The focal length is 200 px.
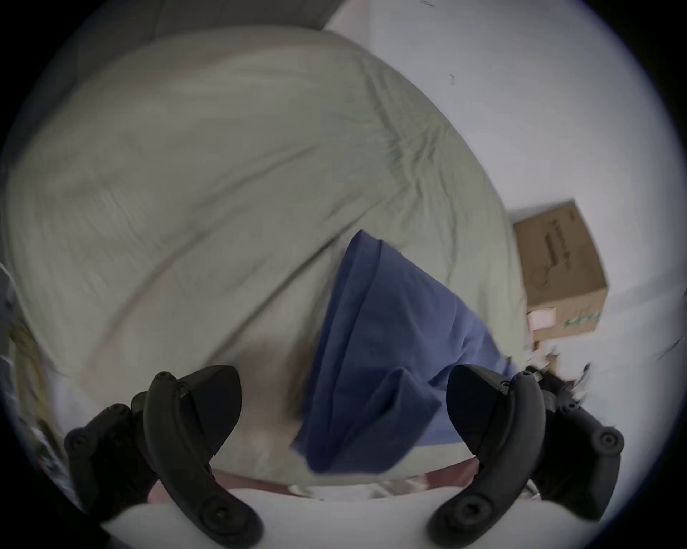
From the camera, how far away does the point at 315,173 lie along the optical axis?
6.58 inches

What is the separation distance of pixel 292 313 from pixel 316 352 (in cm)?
3.1

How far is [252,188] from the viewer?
0.132 meters

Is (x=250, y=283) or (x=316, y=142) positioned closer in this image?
(x=250, y=283)

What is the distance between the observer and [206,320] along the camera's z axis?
3.92 inches

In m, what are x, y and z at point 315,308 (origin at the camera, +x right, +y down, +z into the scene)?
(-0.020, 0.023, 0.140)

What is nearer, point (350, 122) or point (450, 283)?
point (350, 122)

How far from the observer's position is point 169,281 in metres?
0.091

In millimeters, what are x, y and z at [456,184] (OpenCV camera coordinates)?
(253, -205, 385)

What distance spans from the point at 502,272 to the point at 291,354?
0.614 m

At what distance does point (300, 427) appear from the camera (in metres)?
0.112

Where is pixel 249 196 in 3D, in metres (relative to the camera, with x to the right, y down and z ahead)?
(-0.068, -0.057, 0.130)

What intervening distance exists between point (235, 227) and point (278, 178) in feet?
0.183

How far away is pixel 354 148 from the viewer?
20.6cm

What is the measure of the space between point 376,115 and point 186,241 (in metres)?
0.327

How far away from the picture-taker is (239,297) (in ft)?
0.372

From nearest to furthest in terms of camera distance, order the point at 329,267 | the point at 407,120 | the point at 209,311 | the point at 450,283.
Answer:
the point at 209,311 < the point at 329,267 < the point at 450,283 < the point at 407,120

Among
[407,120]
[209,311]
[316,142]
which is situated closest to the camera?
[209,311]

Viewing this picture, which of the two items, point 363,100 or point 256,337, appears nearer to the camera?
point 256,337

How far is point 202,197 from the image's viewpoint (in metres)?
0.110

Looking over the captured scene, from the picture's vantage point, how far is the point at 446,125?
58.0cm

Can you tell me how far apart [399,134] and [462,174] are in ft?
0.910

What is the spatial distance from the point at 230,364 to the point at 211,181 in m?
0.124
